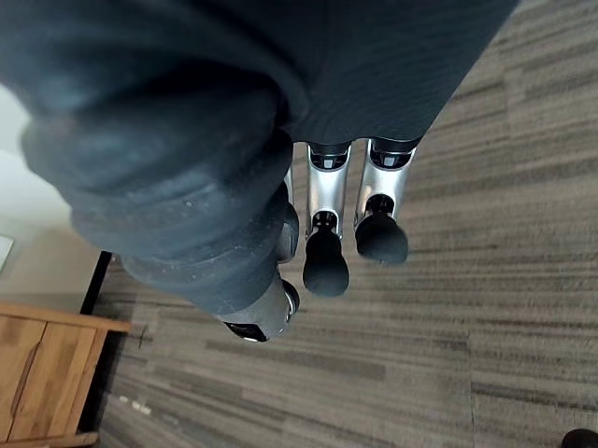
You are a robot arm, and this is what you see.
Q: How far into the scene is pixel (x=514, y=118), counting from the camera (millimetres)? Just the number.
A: 503
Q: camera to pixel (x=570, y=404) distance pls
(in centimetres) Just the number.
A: 34.4
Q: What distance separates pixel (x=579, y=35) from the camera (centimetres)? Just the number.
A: 48.2
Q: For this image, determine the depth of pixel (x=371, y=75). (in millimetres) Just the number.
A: 67
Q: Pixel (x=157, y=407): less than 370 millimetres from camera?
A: No
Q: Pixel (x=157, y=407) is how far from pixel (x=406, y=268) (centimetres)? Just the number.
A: 76.1
